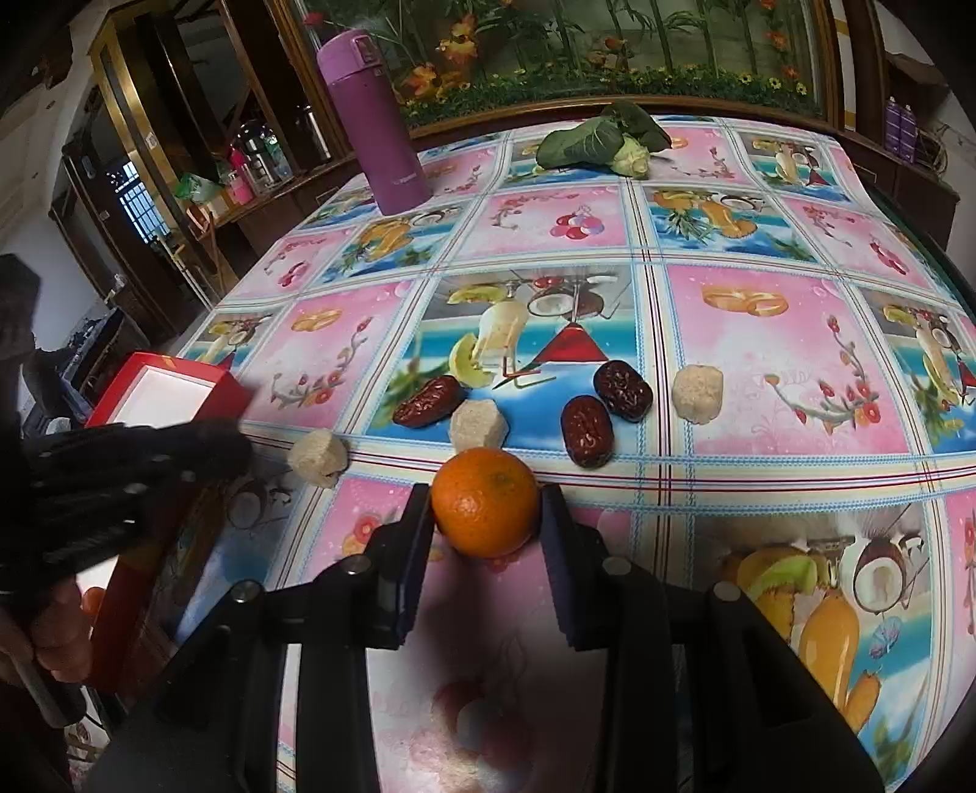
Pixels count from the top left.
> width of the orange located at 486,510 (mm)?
33
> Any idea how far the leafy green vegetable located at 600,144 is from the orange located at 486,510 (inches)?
13.8
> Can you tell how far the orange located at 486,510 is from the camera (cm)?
10.3
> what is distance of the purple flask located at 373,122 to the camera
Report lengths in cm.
29.0
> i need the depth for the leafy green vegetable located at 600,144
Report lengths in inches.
11.2
